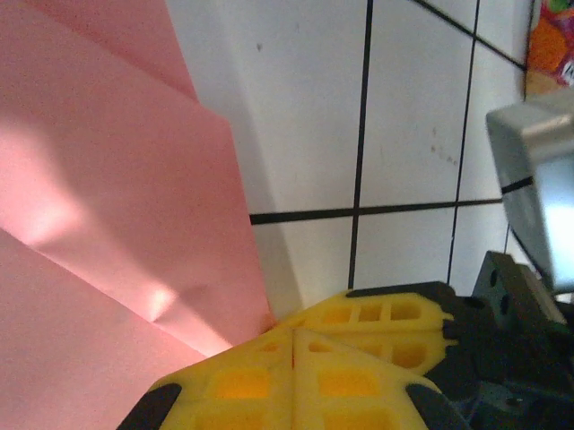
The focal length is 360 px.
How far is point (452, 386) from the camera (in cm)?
8.8
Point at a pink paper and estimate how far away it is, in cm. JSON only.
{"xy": [120, 181], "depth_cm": 9.3}
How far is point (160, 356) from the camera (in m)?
0.108
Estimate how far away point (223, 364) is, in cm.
7.1
